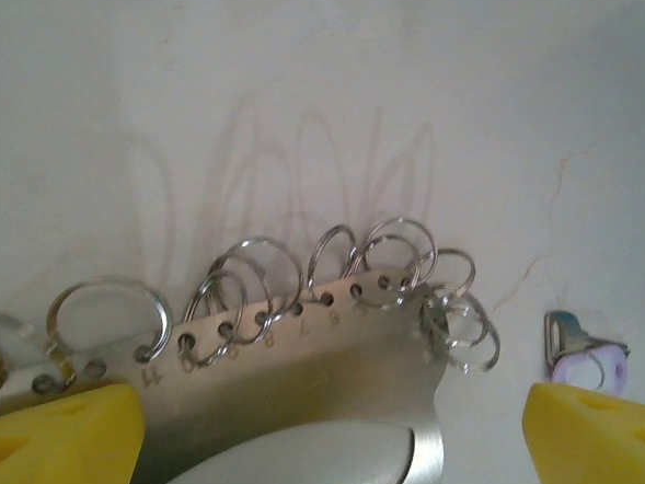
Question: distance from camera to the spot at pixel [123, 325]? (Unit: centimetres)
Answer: approximately 10.1 centimetres

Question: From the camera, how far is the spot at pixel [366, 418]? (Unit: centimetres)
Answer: approximately 12.1 centimetres

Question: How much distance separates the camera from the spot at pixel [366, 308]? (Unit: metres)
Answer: approximately 0.128 metres

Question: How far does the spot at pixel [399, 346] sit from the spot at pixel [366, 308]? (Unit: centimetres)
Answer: approximately 1.6 centimetres

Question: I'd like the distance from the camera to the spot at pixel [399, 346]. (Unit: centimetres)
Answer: approximately 13.1 centimetres

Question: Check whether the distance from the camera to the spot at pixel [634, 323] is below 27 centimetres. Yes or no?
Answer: yes

